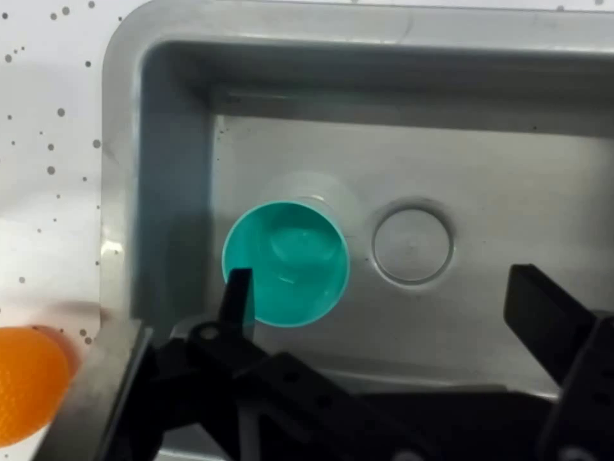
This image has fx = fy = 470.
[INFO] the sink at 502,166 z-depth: 22.4 centimeters.
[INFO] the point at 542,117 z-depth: 21.9 centimeters.
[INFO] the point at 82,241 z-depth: 18.4 centimeters.
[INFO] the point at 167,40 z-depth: 16.9 centimeters.
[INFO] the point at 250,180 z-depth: 23.6 centimeters.
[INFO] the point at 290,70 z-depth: 19.6 centimeters.
